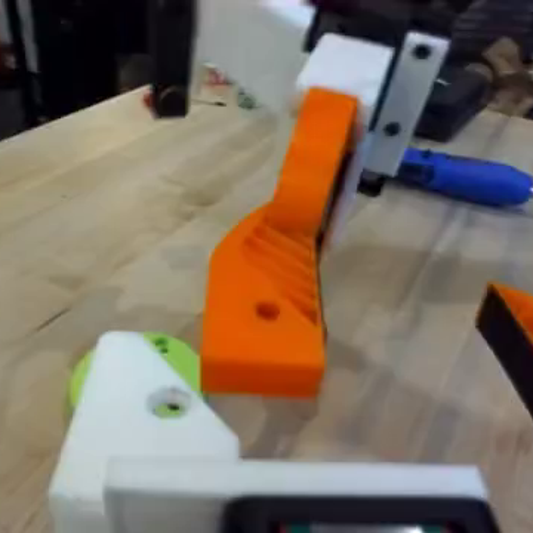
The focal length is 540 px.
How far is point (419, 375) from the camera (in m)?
0.40
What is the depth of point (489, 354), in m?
0.42
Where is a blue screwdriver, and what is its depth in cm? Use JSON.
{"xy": [483, 182], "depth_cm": 58.5}
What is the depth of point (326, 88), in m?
0.20
